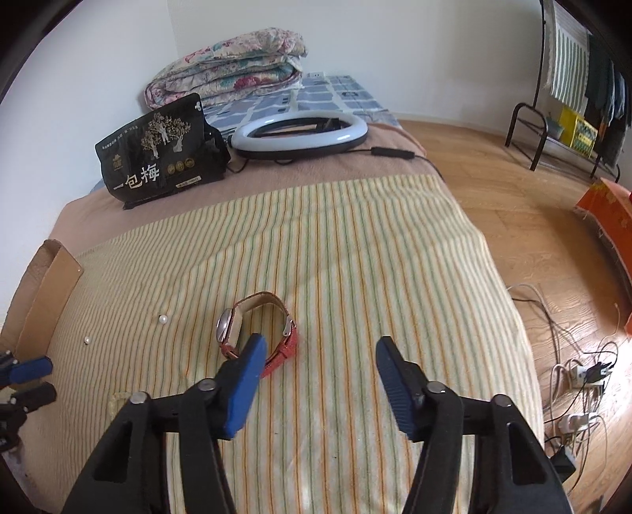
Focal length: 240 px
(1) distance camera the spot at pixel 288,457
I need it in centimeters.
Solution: It's about 12.8 cm away.
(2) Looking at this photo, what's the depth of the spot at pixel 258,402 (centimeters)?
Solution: The depth is 15.2 cm.
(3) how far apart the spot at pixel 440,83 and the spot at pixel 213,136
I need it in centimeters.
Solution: It comes to 158.9 cm.
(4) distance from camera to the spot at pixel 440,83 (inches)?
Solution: Estimated at 41.4 in.
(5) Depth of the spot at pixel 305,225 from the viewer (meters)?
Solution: I'd estimate 0.246 m.
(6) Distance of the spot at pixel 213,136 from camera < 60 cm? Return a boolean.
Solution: True
